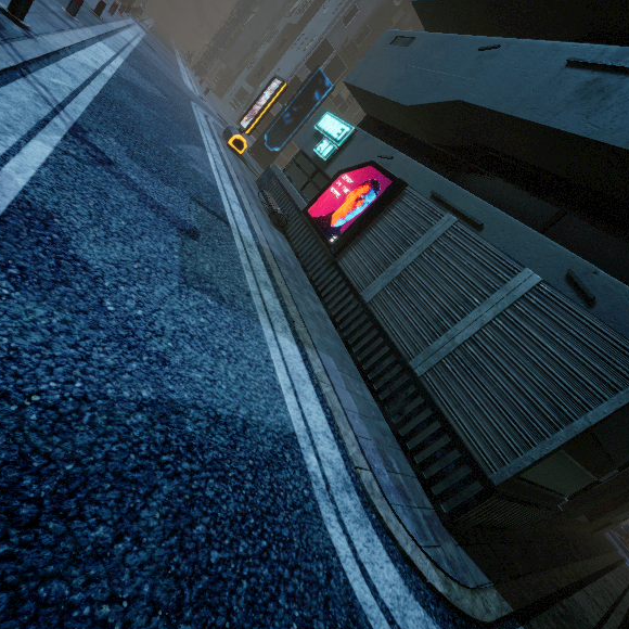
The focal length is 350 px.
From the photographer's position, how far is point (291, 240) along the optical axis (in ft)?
31.2

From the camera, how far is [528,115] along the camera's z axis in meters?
6.09

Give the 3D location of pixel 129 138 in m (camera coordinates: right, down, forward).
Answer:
(-3.26, -3.11, 6.07)

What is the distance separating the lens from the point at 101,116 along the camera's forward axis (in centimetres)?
578

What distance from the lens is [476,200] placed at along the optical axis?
6068mm

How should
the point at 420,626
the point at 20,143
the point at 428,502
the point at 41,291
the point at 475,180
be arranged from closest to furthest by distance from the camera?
1. the point at 41,291
2. the point at 420,626
3. the point at 20,143
4. the point at 428,502
5. the point at 475,180

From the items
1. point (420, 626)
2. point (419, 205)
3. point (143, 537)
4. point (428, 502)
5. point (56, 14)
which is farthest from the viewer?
point (56, 14)

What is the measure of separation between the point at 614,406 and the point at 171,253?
5262 millimetres

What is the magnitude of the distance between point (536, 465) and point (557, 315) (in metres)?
1.91

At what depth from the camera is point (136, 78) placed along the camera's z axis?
1036 centimetres

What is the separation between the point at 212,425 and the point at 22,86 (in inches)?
204

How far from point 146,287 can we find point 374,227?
530 cm

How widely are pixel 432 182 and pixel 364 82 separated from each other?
5816mm

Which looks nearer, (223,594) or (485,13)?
(223,594)

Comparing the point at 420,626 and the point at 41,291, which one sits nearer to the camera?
the point at 41,291

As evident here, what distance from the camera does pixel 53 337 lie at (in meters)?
2.22

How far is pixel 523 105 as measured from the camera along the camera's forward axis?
6252mm

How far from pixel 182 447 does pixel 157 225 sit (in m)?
3.16

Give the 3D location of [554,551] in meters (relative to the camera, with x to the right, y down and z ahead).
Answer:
(5.02, 4.95, 7.32)

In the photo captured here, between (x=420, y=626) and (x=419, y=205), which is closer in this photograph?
(x=420, y=626)

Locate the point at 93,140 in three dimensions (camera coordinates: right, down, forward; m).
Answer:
(-3.12, -2.46, 4.86)

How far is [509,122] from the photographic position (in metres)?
6.57

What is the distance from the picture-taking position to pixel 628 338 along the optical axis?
3927 millimetres
